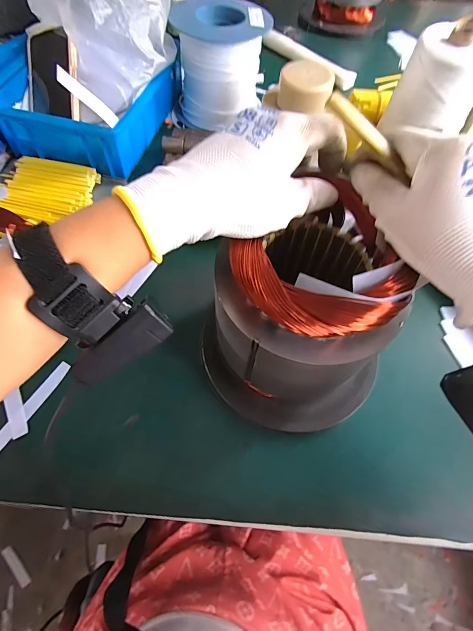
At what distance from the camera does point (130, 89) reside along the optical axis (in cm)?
48.9

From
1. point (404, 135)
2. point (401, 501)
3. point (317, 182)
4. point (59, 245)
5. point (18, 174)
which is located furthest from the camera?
point (18, 174)

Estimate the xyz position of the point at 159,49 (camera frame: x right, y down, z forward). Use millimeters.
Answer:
(-106, -366, 480)

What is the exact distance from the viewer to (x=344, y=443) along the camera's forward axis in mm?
365

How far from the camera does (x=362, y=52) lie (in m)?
0.86

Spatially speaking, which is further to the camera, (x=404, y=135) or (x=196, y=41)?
(x=196, y=41)

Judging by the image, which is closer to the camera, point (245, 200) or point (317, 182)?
point (245, 200)

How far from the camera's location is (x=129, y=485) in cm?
34.7

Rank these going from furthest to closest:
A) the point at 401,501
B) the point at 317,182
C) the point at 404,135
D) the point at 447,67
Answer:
the point at 447,67 > the point at 401,501 > the point at 317,182 > the point at 404,135

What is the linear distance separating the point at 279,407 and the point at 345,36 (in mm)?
937

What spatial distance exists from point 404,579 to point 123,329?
44.67 inches

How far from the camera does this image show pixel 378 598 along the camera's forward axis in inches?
36.42

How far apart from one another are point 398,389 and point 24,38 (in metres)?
0.73

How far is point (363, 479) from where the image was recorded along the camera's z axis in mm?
351

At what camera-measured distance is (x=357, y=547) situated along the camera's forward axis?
963mm

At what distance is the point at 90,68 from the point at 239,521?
23.57 inches

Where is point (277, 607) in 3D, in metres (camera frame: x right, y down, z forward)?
(0.047, 0.327, 0.391)

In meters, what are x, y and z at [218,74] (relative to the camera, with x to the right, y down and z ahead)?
(-0.029, -0.388, 0.560)

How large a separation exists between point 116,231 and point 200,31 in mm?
499

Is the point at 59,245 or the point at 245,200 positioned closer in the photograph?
the point at 59,245

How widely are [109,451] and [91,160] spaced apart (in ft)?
1.31

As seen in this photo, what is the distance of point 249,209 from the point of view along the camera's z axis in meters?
0.23

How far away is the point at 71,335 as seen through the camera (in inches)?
7.89
